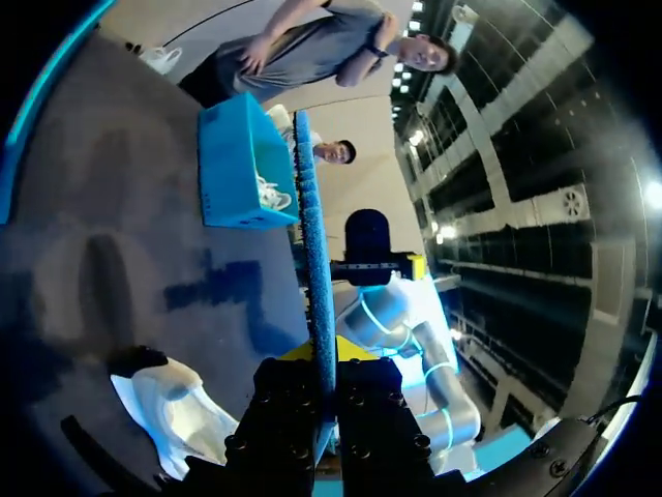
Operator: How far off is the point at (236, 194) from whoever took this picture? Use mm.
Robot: Roughly 395 mm from the viewpoint.
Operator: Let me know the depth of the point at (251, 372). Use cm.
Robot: The point at (251, 372) sits about 46.9 cm away.
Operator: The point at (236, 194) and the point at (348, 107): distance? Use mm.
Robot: ~2287 mm
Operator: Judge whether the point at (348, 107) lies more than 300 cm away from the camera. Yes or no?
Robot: No.
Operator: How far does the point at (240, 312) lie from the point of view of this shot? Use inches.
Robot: Roughly 19.6 in.
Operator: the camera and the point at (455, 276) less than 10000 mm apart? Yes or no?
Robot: Yes.
